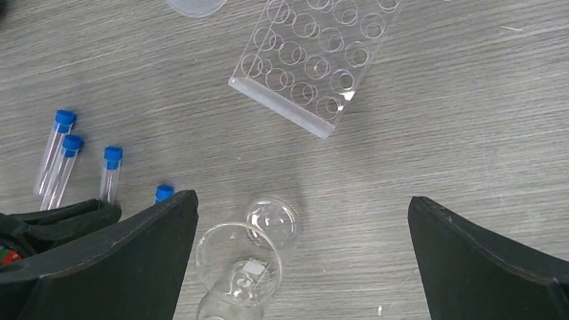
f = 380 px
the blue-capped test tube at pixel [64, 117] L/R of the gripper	left
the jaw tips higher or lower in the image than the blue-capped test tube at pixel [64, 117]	lower
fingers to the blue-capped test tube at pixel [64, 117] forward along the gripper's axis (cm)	14
